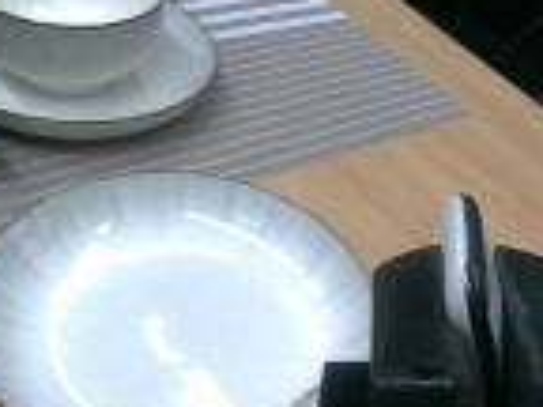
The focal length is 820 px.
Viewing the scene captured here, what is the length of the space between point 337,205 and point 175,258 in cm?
12.3

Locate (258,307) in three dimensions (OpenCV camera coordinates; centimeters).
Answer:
(-0.5, 5.2, 40.9)

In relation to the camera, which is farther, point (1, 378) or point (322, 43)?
point (322, 43)

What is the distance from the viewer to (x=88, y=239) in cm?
41.4

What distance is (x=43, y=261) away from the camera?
1.300 feet

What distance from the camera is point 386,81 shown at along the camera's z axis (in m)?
0.631

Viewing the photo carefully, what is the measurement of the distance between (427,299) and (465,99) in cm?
56.2

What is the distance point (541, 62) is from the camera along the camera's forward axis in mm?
1743

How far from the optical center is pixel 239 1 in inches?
27.13

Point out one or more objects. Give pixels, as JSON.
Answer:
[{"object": "thin white spoon", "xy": [461, 261]}]

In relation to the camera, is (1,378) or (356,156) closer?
(1,378)

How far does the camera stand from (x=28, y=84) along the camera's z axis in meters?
0.527

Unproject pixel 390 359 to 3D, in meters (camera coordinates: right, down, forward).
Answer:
(0.012, 0.016, 0.080)

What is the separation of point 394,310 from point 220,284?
32.9 centimetres

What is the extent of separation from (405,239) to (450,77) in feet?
0.709

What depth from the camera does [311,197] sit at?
0.507m

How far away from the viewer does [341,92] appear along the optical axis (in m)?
0.607

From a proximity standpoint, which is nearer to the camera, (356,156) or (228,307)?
(228,307)
